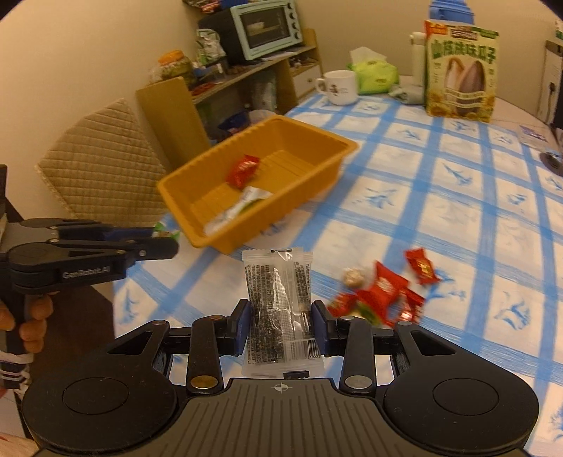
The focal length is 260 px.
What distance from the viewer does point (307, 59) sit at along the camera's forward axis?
47.15 inches

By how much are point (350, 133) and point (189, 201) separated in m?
0.349

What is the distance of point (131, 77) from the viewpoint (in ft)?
2.789

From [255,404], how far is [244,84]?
1574mm

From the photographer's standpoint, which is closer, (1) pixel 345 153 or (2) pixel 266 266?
(2) pixel 266 266

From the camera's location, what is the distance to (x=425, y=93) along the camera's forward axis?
477 millimetres

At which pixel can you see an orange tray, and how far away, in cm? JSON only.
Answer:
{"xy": [317, 137], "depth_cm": 40.8}

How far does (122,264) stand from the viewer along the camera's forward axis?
15.5 cm

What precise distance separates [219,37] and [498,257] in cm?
128.6

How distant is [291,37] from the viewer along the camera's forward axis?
1.090 metres

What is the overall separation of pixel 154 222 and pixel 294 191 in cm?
86.2

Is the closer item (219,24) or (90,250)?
(90,250)

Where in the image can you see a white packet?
[239,207]

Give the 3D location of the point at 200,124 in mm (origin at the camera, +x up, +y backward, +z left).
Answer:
(427, -851, 290)

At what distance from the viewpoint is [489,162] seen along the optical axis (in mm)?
366

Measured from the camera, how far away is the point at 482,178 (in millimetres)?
344

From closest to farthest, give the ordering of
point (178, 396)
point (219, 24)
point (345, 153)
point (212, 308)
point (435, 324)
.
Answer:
point (178, 396)
point (435, 324)
point (212, 308)
point (345, 153)
point (219, 24)

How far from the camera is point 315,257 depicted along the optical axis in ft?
1.066

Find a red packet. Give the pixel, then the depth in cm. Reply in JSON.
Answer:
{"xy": [243, 171], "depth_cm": 43.6}

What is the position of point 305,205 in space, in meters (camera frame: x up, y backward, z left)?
(0.055, -0.386, -0.037)
